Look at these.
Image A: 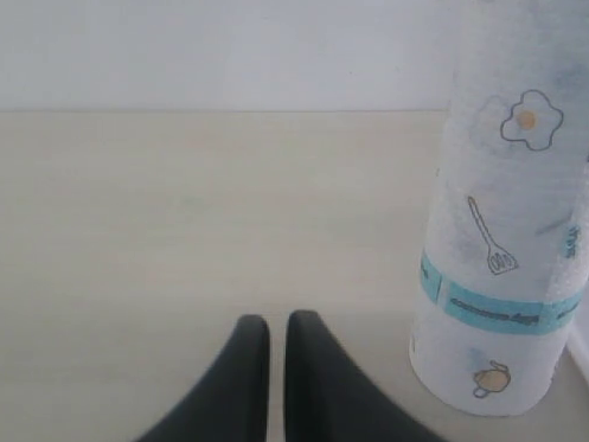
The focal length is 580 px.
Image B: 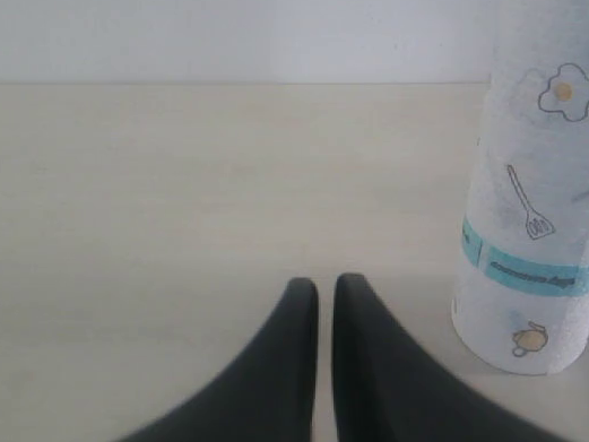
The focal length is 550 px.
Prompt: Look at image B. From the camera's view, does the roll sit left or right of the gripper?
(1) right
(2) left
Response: 1

